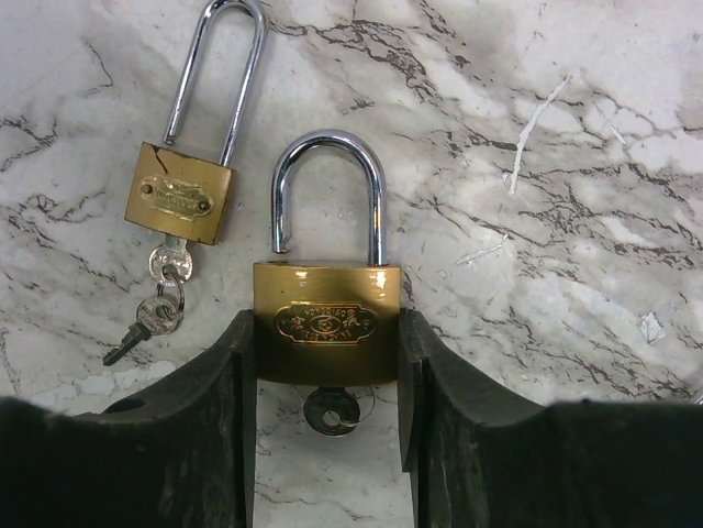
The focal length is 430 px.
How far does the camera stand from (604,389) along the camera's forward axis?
0.520ft

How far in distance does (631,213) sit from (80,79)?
0.193 metres

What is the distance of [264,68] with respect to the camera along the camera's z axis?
0.142 metres

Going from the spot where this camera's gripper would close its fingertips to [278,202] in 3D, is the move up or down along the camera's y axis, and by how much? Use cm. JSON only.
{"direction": "up", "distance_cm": 3.9}

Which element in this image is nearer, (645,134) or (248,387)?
(248,387)

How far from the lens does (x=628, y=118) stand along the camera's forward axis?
146 millimetres

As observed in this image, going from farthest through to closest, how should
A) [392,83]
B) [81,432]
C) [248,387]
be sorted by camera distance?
[392,83] > [248,387] > [81,432]

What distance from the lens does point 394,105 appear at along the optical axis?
0.474 feet

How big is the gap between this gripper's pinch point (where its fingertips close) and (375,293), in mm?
22

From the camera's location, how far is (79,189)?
147mm

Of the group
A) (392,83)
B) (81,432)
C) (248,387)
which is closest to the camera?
(81,432)

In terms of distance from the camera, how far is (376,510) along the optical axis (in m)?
0.163

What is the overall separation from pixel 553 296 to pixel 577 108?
0.213 ft

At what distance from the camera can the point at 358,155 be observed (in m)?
0.143

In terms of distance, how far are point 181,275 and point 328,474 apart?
3.57 inches

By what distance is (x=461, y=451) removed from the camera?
2.53 inches

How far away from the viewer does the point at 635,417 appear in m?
0.034

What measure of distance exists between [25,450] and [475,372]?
0.077 metres

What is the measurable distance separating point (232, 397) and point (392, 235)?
0.079m

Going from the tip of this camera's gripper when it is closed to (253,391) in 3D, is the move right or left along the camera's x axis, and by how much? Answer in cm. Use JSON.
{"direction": "left", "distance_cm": 2.1}

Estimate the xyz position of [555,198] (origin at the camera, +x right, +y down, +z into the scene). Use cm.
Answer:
(7.0, -2.3, 14.9)

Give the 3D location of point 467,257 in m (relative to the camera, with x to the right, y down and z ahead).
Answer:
(0.040, -0.003, 0.152)

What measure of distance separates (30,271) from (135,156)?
0.056 metres

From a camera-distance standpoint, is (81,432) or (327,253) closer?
(81,432)

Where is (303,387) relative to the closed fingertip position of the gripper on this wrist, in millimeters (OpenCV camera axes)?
(-11, 26, 7)

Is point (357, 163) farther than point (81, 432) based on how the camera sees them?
Yes

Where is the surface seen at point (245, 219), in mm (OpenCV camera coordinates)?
(-37, -16, 149)
